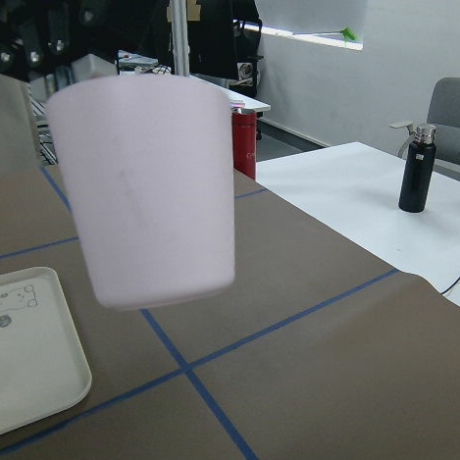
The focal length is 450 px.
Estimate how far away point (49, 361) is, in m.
0.56
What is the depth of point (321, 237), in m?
0.88
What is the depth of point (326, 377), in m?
0.57
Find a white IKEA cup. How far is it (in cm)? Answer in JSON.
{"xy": [143, 141], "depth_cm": 23.0}
